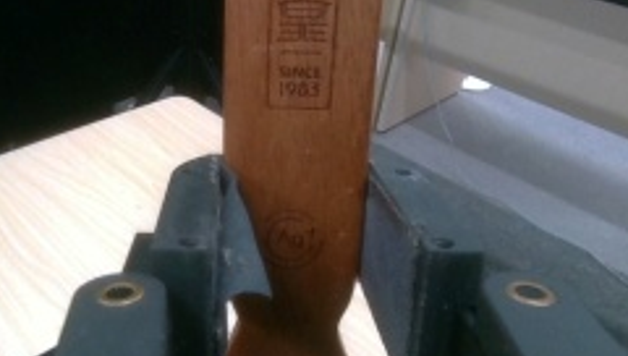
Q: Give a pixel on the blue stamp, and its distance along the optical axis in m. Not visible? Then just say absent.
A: absent
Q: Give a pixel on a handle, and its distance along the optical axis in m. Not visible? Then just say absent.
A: 310,17, 0.092 m
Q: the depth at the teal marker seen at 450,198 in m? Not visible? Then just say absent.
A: absent
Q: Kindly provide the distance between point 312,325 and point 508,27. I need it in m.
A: 1.478 m
